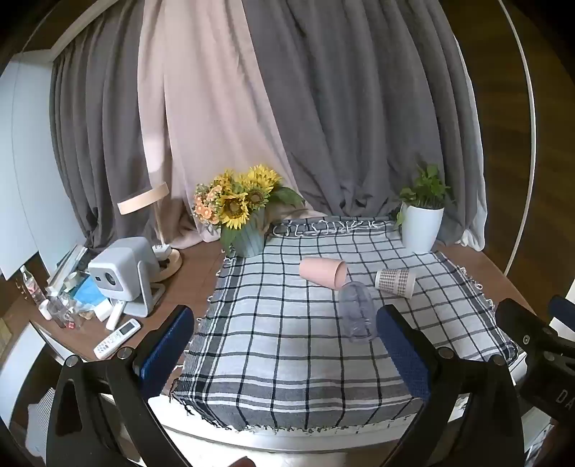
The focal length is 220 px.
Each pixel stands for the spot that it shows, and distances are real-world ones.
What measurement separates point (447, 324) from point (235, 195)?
0.591 metres

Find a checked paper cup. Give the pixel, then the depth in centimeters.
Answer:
[394, 282], 45.5 centimeters

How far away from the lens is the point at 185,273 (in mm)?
668

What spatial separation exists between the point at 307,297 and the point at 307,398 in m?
0.253

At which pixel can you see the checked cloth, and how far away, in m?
(288, 352), 0.388 m

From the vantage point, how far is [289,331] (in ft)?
1.426

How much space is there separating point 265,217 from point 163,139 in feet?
1.565

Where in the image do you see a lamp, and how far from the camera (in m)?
(158, 222), 0.739 m

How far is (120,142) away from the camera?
61.3cm

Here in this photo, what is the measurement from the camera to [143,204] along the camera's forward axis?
1.731ft

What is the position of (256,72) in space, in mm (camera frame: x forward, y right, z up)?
(572, -97, 577)

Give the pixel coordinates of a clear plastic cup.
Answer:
(357,310)

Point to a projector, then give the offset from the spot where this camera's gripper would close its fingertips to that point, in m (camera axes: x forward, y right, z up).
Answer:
[122,273], offset (0.287, -0.385, -0.034)

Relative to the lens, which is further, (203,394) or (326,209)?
(326,209)

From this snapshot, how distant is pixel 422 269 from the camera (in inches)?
21.18

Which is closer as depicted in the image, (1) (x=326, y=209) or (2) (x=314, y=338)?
(2) (x=314, y=338)

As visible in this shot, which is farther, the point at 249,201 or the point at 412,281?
the point at 249,201

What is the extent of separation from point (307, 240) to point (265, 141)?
36.2 cm

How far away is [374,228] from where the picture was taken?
758 millimetres

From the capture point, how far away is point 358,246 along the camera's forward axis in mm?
691

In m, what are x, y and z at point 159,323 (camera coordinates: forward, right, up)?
(0.479, -0.326, -0.205)

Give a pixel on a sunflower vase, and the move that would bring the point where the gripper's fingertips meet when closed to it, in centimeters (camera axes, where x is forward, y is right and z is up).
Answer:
(244, 215), offset (41.5, -10.1, 10.6)

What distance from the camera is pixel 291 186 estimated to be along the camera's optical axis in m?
0.761
